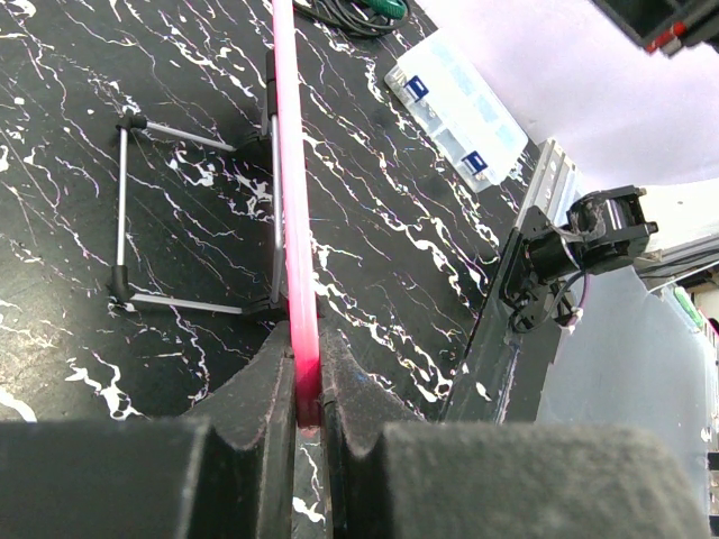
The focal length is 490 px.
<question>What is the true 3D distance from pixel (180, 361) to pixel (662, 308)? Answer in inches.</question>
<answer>approx. 34.7 in</answer>
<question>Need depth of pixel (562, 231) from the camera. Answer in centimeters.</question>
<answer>approx. 62.7 cm</answer>
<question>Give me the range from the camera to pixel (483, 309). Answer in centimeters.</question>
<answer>approx. 58.7 cm</answer>
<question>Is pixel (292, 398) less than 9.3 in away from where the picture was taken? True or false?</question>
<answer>true</answer>
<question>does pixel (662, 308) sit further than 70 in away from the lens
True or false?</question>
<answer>false</answer>
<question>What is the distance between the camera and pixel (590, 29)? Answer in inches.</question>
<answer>approx. 28.9 in</answer>
